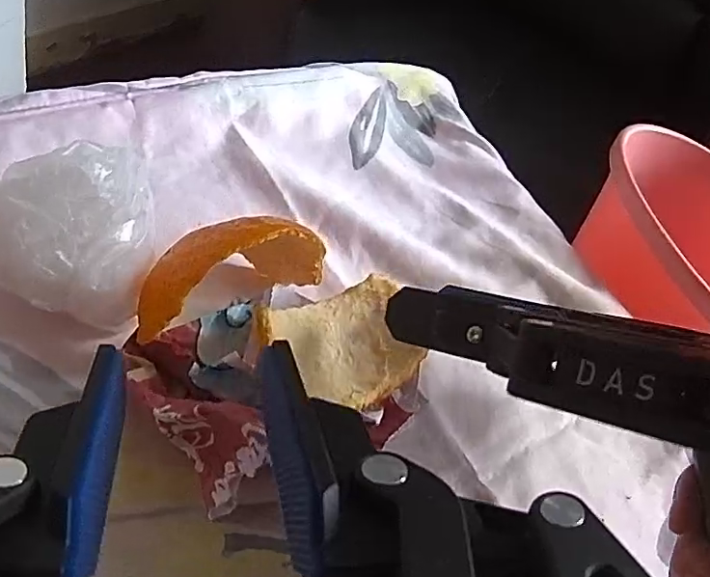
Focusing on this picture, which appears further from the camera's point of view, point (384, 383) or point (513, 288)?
point (513, 288)

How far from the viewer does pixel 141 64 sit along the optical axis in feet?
3.649

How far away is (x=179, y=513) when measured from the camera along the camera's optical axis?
0.167 metres

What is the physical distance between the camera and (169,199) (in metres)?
0.243

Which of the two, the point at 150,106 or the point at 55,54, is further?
the point at 55,54

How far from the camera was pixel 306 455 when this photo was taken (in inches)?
3.43

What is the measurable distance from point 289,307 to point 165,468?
0.075m

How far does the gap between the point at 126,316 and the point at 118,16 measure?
1.170m

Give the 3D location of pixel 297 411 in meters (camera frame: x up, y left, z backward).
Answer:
(-0.021, 0.009, -0.099)

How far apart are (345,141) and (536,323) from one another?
0.189m

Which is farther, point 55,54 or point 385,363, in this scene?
point 55,54

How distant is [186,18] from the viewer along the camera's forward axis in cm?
126.6

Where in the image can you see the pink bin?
(674,233)

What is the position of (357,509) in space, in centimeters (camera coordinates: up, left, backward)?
(-3.0, -0.2, -7.8)

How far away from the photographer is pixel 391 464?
0.084 metres

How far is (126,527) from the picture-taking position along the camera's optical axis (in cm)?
15.8

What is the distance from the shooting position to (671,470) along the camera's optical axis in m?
0.238

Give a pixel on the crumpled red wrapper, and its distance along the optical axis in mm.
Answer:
(202, 436), 161 mm

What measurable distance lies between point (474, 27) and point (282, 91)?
26.73 inches
